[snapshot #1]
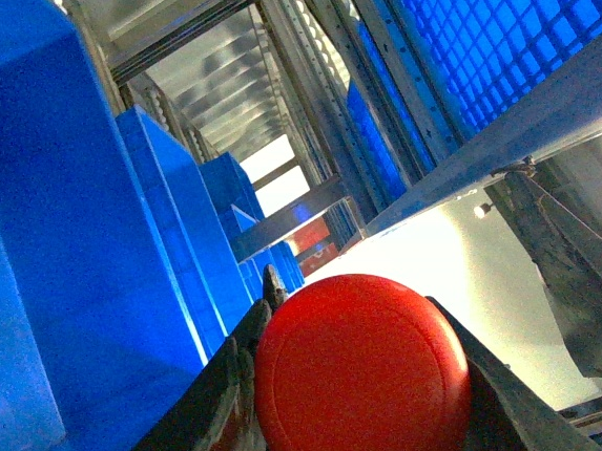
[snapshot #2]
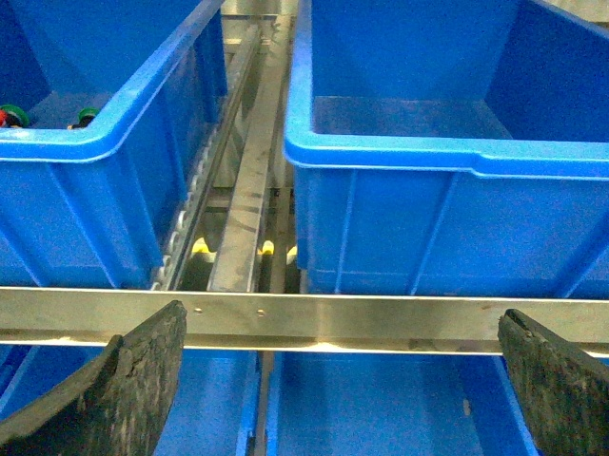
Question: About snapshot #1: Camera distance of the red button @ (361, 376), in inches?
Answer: 2.7 in.

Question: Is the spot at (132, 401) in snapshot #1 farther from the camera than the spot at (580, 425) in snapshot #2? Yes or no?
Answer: Yes.

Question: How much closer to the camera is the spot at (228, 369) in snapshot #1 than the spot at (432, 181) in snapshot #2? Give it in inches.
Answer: 6.9 in.

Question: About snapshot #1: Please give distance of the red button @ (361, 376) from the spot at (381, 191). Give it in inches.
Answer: 29.0 in.

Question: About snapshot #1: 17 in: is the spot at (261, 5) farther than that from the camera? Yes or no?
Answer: Yes.

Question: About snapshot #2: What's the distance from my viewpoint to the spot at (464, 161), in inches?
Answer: 8.7 in.

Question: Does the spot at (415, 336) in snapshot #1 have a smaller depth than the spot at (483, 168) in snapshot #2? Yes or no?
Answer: Yes.

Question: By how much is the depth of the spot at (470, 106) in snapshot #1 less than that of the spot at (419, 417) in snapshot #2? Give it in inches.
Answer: 17.3 in.

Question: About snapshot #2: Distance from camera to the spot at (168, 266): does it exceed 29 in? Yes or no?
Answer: No.

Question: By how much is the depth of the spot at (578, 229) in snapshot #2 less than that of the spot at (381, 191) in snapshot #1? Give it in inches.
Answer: 20.1 in.

